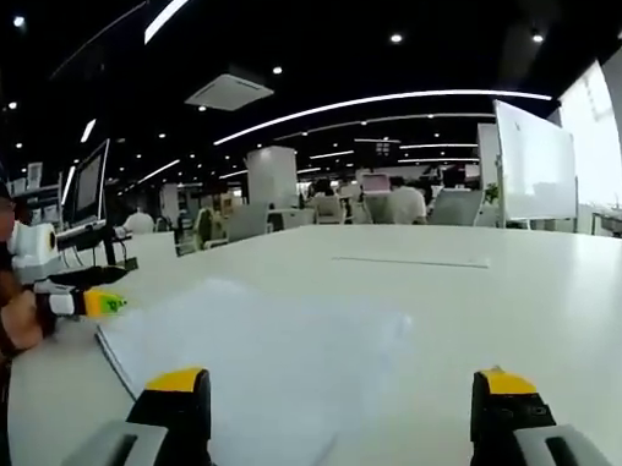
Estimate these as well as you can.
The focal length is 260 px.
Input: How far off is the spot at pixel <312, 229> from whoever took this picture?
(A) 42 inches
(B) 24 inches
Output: (A)
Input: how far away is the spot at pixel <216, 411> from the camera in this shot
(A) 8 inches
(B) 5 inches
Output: (B)
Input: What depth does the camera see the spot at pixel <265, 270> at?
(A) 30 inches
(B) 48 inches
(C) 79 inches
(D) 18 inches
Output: (D)
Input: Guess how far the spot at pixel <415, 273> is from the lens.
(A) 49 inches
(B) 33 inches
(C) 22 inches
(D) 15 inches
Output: (D)
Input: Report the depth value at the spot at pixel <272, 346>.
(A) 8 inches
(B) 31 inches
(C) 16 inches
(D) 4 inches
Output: (A)
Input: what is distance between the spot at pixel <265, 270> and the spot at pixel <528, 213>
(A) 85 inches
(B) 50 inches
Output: (B)
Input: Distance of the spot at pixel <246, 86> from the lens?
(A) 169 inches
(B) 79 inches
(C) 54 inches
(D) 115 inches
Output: (D)
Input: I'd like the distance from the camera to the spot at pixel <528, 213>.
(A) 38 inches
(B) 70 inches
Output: (A)
